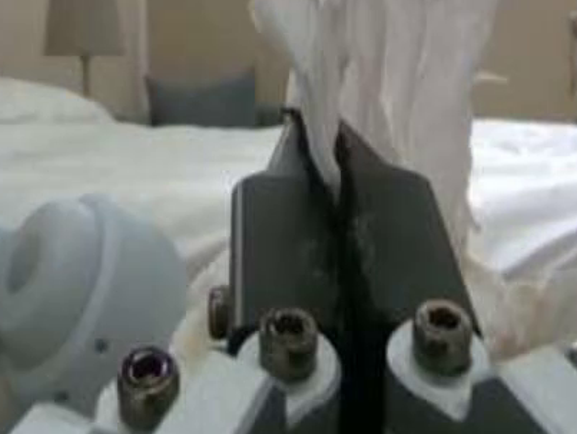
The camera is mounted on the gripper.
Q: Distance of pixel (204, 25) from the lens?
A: 3852 millimeters
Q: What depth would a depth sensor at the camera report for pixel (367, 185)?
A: 122 millimeters
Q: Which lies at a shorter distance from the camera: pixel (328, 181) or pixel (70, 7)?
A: Pixel (328, 181)
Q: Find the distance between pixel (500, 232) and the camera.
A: 797 millimeters
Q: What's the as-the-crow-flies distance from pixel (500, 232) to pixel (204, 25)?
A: 3242 millimeters
